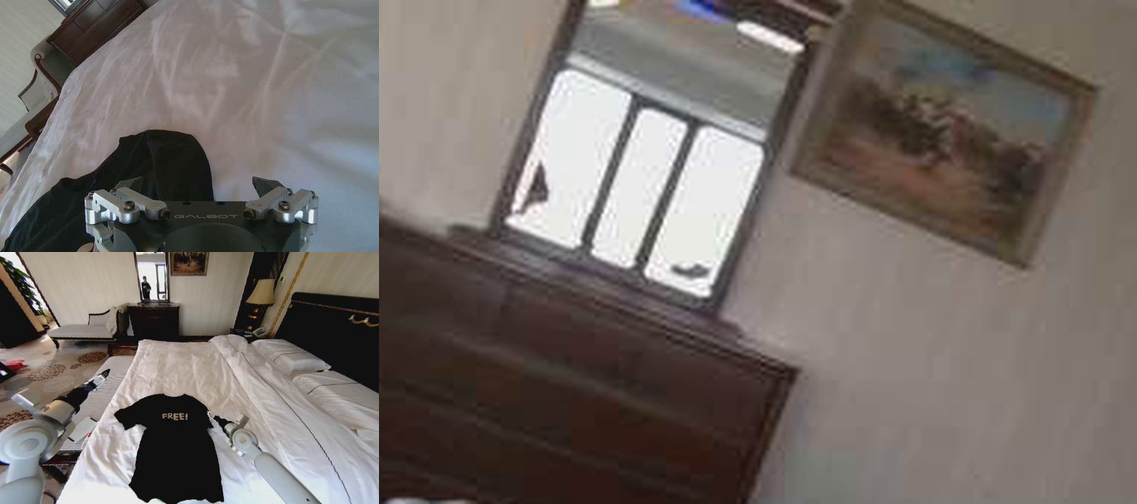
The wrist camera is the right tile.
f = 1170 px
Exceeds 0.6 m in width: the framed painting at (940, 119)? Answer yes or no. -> Yes
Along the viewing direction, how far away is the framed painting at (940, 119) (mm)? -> Roughly 3478 mm
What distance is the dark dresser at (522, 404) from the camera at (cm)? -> Roughly 293.9 cm
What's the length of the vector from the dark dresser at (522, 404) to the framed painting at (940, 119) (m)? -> Roughly 1.469 m
